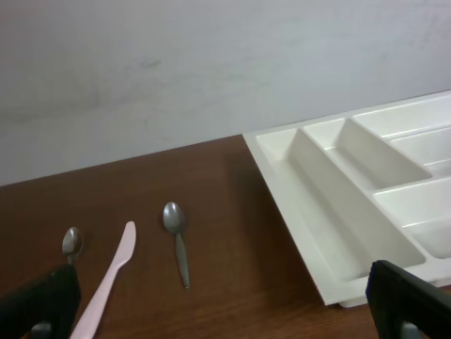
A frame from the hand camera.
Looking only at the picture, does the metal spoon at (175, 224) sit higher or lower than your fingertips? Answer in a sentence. The metal spoon at (175, 224) is higher in the picture.
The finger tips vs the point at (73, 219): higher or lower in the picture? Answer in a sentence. The finger tips are lower in the picture.
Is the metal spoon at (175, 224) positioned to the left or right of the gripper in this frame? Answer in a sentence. Horizontally, the metal spoon at (175, 224) is offset from the gripper to the left.
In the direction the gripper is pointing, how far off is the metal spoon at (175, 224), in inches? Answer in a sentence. Looking down the gripper's axis, the fingertips are behind the metal spoon at (175, 224) by 9.8 in.
